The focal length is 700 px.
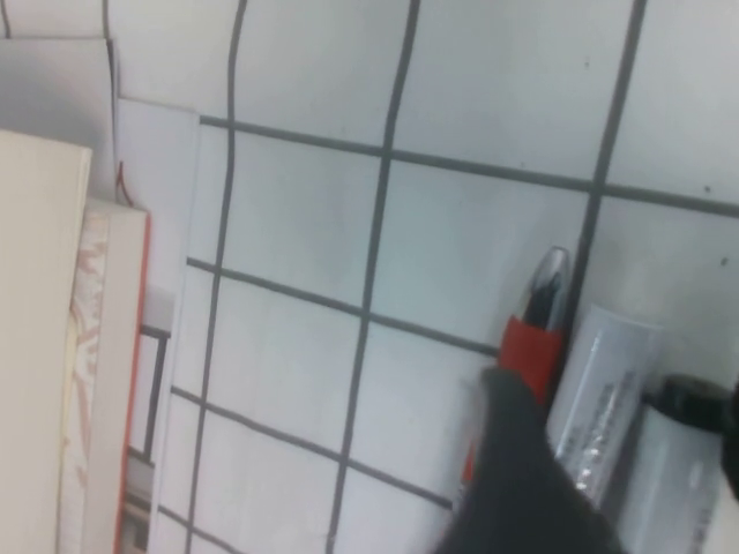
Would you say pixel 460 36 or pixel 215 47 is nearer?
pixel 460 36

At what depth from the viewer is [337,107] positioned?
6.78 inches

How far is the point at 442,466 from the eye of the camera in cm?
16.9

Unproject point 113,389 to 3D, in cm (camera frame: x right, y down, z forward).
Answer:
(-7.3, 3.1, 20.8)

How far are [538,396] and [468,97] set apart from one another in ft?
0.221

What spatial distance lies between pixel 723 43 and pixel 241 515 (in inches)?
6.61

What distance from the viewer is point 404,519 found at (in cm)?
17.6

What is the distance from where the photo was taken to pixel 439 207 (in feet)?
0.531

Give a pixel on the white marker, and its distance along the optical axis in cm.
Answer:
(601,381), 14.2 cm

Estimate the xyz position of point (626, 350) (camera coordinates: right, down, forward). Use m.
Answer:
(0.053, 0.013, 0.141)

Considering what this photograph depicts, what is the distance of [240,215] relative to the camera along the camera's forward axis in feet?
0.627

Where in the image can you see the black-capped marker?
(682,462)

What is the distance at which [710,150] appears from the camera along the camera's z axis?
134 mm

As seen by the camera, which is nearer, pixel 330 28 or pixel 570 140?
pixel 570 140

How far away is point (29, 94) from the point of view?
8.91 inches

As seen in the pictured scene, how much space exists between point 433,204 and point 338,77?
4.0 centimetres

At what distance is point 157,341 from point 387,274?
8.1 centimetres

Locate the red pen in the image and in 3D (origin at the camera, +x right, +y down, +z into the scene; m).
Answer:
(529, 335), at (0.035, 0.011, 0.146)

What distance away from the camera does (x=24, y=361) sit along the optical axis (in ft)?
0.601

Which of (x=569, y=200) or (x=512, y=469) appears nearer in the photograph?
(x=512, y=469)
